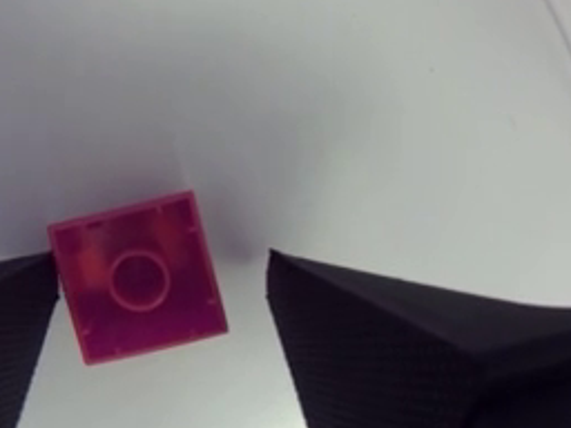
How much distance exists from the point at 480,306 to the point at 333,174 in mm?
68

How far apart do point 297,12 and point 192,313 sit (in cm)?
8.3

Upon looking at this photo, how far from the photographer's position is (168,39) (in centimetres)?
12.2

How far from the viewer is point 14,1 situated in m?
0.11

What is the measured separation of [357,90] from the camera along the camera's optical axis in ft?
0.44

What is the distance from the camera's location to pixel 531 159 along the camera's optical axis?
0.15 metres

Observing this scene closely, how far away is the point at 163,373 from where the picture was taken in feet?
0.41

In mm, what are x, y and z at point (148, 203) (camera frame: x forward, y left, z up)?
(102, 28, 2)

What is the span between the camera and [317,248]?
13.4 cm

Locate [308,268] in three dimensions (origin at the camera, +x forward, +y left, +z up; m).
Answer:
(0.100, -0.005, -0.011)

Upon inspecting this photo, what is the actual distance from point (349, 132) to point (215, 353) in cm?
6.7

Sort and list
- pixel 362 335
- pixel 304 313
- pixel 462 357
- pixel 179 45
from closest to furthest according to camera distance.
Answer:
pixel 462 357 → pixel 362 335 → pixel 304 313 → pixel 179 45

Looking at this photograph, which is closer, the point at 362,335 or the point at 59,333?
the point at 362,335

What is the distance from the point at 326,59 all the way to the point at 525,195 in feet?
0.26

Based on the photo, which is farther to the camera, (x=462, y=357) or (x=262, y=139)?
(x=262, y=139)

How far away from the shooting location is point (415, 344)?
0.07 meters

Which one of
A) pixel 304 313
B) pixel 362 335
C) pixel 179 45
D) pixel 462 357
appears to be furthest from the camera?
pixel 179 45

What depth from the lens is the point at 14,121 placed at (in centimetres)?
11.3

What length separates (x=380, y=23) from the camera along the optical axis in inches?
5.36

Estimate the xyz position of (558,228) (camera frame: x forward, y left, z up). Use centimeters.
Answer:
(15.5, -9.3, -0.8)

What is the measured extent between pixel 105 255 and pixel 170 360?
3.8 centimetres

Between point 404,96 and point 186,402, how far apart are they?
10.2cm

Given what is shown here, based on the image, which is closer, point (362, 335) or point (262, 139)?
point (362, 335)
